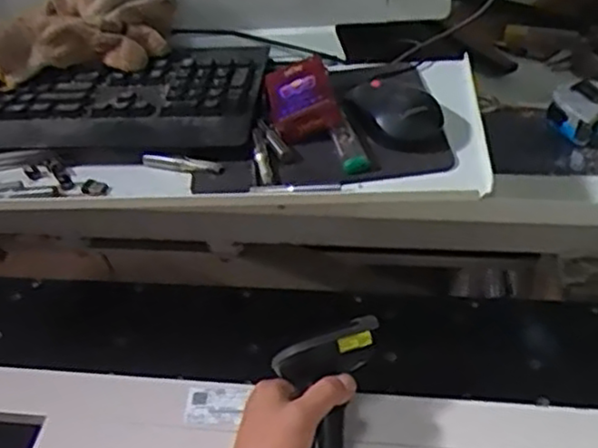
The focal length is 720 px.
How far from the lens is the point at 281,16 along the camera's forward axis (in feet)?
2.764

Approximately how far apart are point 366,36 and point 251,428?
420mm

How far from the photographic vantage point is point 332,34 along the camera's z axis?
75.2cm

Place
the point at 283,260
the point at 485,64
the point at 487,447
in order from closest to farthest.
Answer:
the point at 487,447 → the point at 485,64 → the point at 283,260

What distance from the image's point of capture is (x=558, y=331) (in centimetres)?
76.2

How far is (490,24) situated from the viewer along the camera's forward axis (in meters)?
0.995

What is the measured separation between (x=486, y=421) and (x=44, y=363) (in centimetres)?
45.1

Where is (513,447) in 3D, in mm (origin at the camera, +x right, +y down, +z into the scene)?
(188, 196, 643)

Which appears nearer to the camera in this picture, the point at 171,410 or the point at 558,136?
the point at 171,410

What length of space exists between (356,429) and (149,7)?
18.70 inches

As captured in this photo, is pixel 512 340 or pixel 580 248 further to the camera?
pixel 580 248

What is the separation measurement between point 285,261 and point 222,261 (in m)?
0.123

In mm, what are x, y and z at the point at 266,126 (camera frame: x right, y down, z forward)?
(-29, -87, 641)

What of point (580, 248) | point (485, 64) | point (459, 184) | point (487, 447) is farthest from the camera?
point (580, 248)

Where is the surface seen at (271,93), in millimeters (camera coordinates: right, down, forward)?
(-25, -120, 663)

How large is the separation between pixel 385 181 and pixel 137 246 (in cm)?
78.3

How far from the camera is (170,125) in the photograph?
670mm

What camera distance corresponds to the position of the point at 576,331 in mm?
760

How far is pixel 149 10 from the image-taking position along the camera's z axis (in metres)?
0.762

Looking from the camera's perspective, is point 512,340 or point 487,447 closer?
point 487,447

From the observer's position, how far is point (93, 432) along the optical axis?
0.690 metres

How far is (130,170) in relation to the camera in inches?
26.68

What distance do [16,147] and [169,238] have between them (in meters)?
0.572
